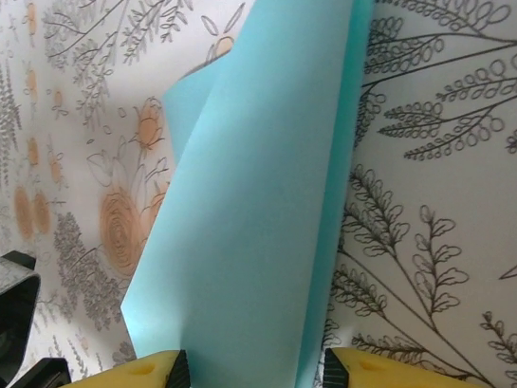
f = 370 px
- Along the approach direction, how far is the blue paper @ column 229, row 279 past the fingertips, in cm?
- 1.0 cm forward.
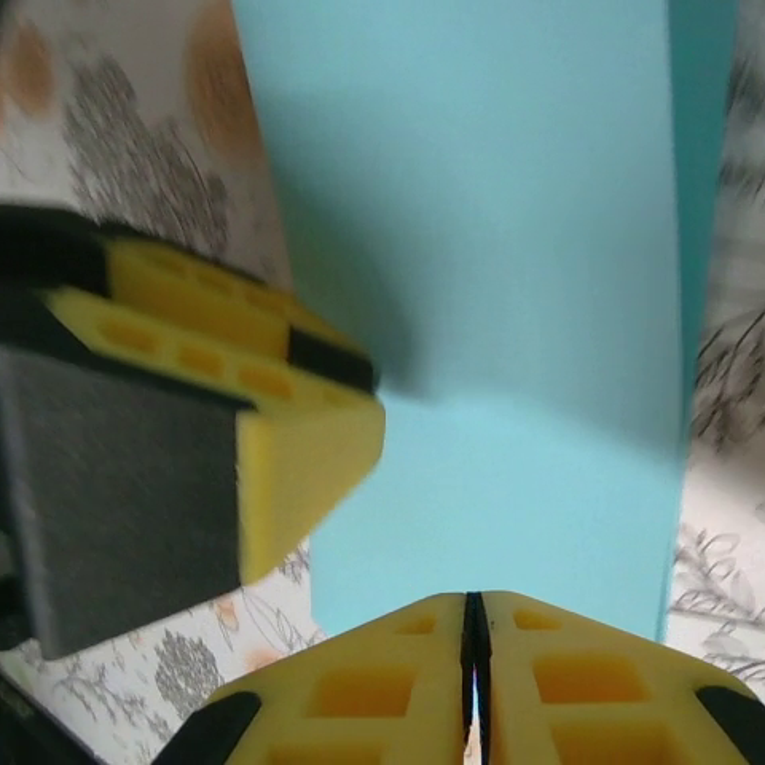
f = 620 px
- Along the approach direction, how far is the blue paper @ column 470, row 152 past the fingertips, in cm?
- 6.1 cm forward.
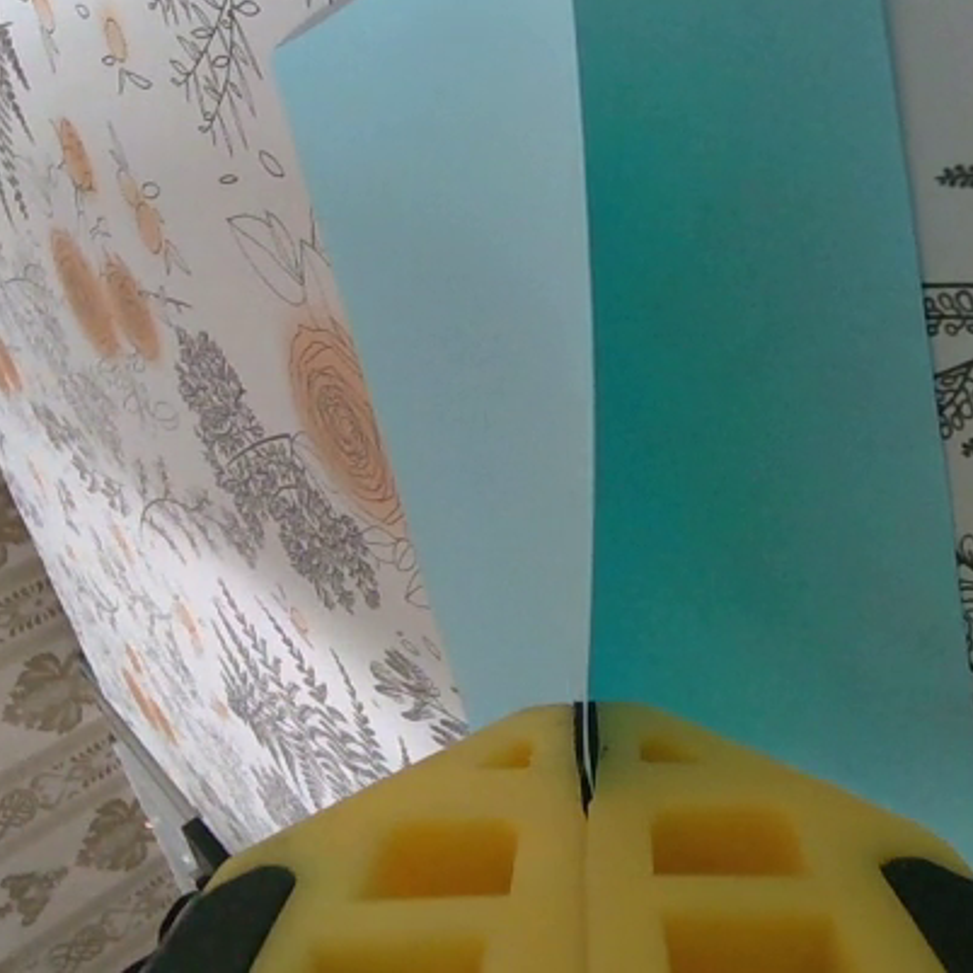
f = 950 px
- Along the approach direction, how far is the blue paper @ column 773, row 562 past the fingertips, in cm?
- 1.6 cm forward.
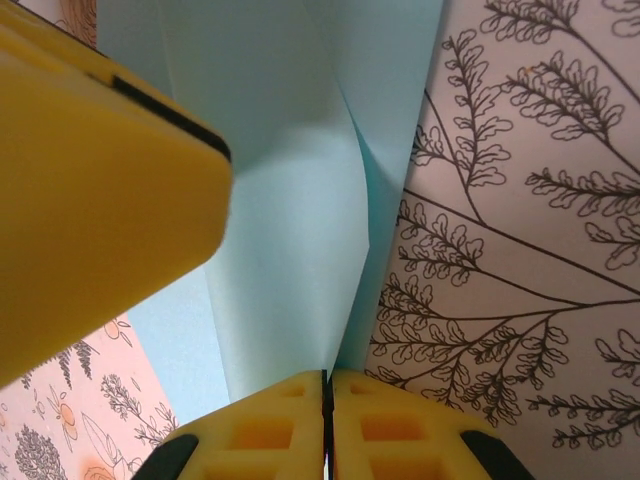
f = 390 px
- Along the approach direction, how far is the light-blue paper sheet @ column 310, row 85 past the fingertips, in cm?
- 1.6 cm forward.
